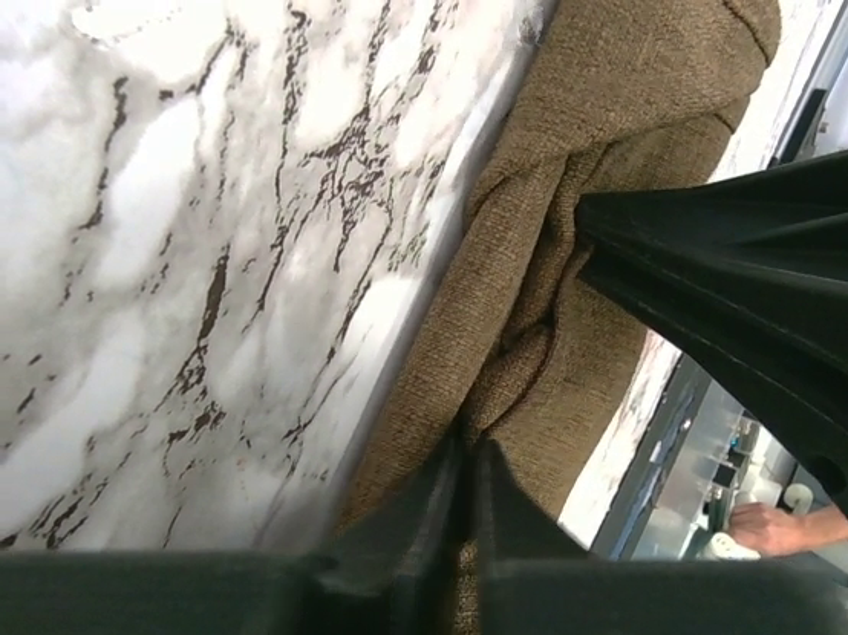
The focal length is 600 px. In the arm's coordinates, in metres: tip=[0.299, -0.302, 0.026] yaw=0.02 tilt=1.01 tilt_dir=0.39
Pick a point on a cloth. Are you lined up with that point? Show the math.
Cloth: pixel (637, 84)
Where the gripper would land if lowered vertically: (468, 450)
Offset right in the image ≈ 0.040 m
Offset up in the image ≈ 0.080 m
Image right, in the arm's axes = (cos(yaw), sin(yaw)) = (cos(0.02), sin(0.02)) = (1.000, 0.020)
Image up, in the arm's axes = (-sin(yaw), cos(yaw)) = (-0.020, 1.000)
Move = offset right * image right + offset up * image up = 0.040 * (1.000, 0.020) + 0.080 * (-0.020, 1.000) = (0.038, 0.081) m
Goal = tip + move = (0.299, -0.302) + (0.038, 0.081) = (0.337, -0.221) m
Length of the move = sqrt(0.038^2 + 0.081^2) = 0.089 m
Lined up (within 0.02 m)? 0.089 >= 0.02, so no
